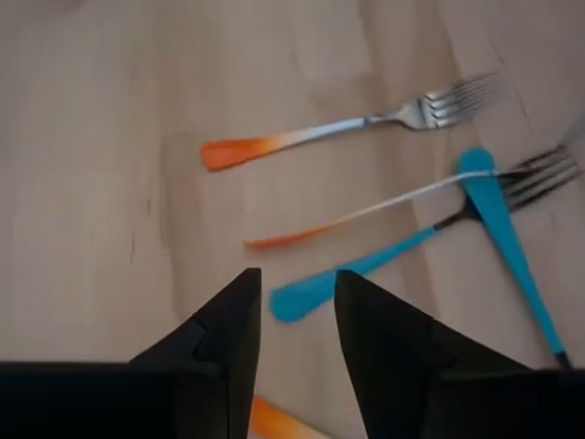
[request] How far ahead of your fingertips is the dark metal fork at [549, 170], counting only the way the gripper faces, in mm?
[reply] ~123 mm.
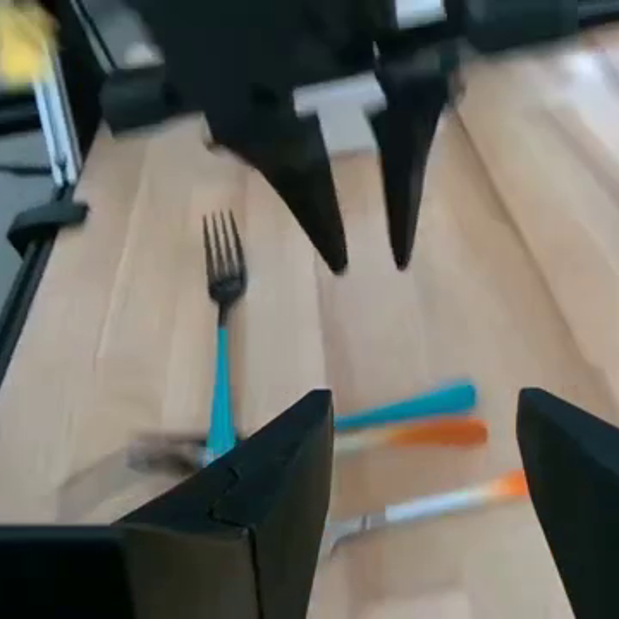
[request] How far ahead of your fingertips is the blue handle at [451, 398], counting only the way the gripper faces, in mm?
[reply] ~155 mm.
